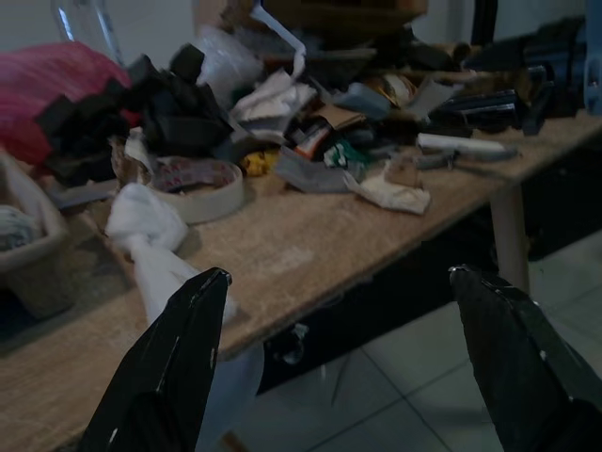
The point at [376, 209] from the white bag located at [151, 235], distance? Around 17.3 cm.
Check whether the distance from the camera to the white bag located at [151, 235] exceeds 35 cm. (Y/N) N
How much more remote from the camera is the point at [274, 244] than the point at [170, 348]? by 20.6 cm
